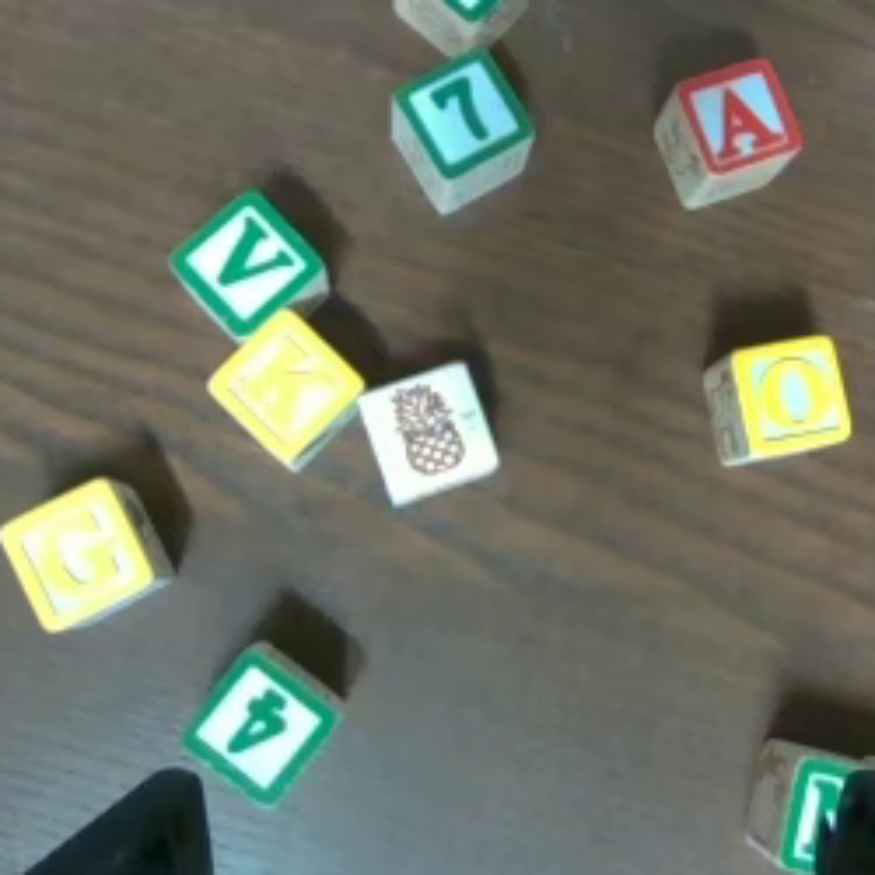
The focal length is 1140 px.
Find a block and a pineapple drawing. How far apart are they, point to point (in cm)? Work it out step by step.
Block: at (85, 551), depth ≈ 28.7 cm
Pineapple drawing: at (418, 411), depth ≈ 29.9 cm
Gap across the image ≈ 9.1 cm
Depth gap = 29.9 - 28.7 = 1.2 cm
Total distance = √(gap across the image² + depth gap²) = √(9.1² + 1.2²) = 9.2 cm
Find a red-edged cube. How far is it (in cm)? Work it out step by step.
Pixel: (729, 138)
Edges: (704, 73), (748, 191)
Size in pixels = √((748 - 704)² + (191 - 73)²) = 126 px
True size ≈ 3.5 cm
Depth = focal length · true size / size in pixels = 1140 · 3.5 / 126 = 31.7 cm
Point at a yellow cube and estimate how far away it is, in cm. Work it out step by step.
Pixel: (285, 386)
Edges: (244, 343), (333, 432)
Size in pixels = √((333 - 244)² + (432 - 343)²) = 126 px
True size ≈ 3.3 cm
Depth = focal length · true size / size in pixels = 1140 · 3.3 / 126 = 29.9 cm
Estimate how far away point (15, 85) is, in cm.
33.0
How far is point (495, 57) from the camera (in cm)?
34.6
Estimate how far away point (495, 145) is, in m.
0.310
